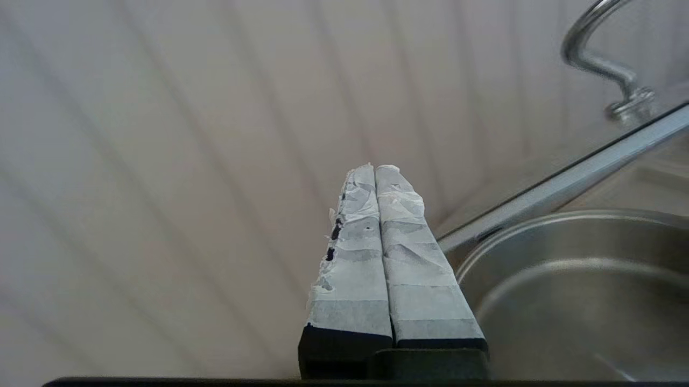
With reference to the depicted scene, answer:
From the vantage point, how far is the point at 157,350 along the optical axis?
395 mm

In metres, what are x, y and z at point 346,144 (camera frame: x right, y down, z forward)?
(0.000, -0.059, 0.391)

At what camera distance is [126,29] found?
0.914 ft

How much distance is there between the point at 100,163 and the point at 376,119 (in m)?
0.27

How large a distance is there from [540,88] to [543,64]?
32 millimetres

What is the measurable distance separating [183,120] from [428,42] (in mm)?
266

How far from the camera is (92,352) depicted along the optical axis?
1.197 feet

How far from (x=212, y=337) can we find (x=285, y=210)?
181mm

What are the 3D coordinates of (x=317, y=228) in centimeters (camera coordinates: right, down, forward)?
(-3.5, 3.6, 41.9)

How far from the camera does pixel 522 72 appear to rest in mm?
450

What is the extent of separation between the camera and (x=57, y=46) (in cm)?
26.7

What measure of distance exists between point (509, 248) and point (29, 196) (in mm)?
512

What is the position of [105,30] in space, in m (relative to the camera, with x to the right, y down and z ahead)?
(-0.192, -0.133, 0.274)

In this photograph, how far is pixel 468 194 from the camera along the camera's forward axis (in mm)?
499

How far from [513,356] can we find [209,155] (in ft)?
1.35

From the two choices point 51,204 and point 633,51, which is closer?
point 51,204

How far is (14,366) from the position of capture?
33.9cm

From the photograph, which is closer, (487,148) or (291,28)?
(291,28)

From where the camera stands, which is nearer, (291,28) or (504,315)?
(291,28)

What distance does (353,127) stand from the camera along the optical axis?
386 mm

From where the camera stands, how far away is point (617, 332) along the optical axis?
1.307 feet
